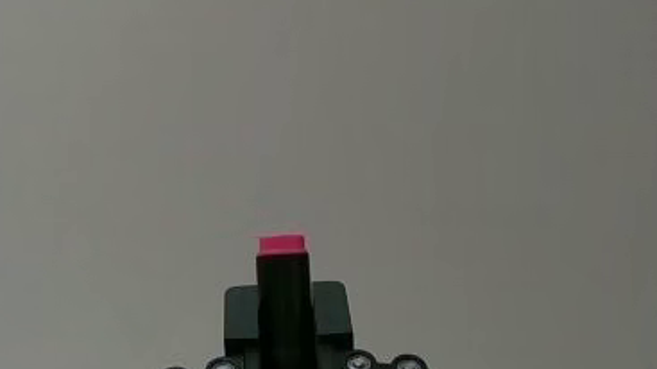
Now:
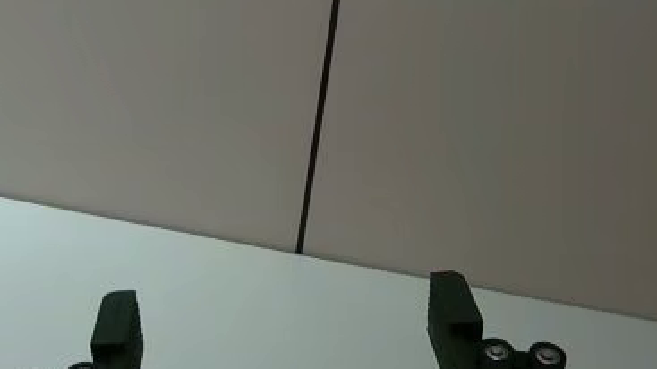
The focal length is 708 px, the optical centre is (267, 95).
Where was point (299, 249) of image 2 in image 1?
out of view
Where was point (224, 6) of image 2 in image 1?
[574, 310]
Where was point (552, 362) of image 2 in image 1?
on the gripper
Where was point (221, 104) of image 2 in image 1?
out of view
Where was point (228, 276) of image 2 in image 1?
out of view
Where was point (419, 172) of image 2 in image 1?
out of view
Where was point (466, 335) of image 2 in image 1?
on the gripper
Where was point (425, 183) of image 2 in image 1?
out of view
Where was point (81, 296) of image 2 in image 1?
out of view
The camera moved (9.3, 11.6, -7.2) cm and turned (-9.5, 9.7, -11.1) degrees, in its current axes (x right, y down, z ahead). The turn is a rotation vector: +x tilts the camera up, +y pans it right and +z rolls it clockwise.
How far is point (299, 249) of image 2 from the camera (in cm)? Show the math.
Same point in image 1: out of view, so can't triangulate
Depth by eye: about 49.3 cm
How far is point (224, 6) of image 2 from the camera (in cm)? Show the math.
Same point in image 1: (574, 310)
Lens distortion: small
Corrected for the turn = (574, 310) rotated by (9.5, -9.7, 11.1) degrees = (400, 218)
Disparity in y = 218 - 6 = 212 px
Pixels from centre = 218 - 95 = 123 px
Depth = (focal length * move down - pixels from centre * move ahead) / disparity = (708 * 11.6 - 123 * (-7.2)) / 212 = (8212.8 - (-885.6)) / 212 = 9098.4 / 212 = 42.9 cm
